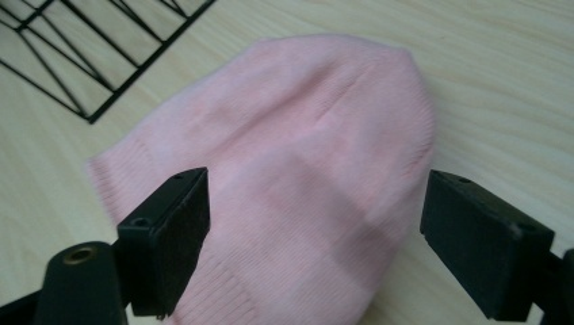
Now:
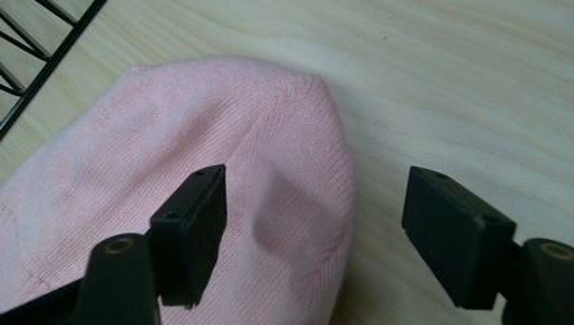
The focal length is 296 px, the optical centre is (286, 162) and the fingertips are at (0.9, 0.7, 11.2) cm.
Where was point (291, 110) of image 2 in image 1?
[388, 68]
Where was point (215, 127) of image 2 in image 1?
[327, 81]
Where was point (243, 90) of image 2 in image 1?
[352, 54]
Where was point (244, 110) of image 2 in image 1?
[352, 68]
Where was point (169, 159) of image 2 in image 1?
[286, 103]
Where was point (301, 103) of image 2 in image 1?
[395, 64]
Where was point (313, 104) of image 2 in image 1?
[404, 67]
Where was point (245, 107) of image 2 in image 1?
[353, 66]
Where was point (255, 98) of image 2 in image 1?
[361, 60]
